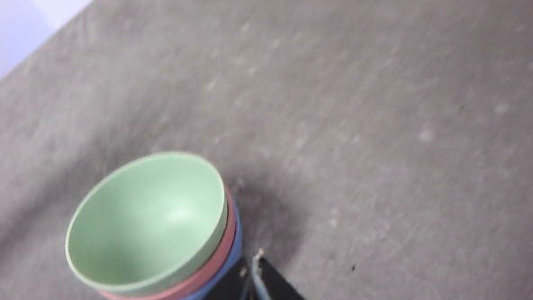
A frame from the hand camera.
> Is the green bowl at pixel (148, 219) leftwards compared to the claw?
Yes
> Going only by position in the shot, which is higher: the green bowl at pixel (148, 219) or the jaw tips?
The green bowl at pixel (148, 219)
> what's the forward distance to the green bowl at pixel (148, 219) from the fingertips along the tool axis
29.0 centimeters
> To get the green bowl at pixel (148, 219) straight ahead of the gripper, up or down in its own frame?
Down
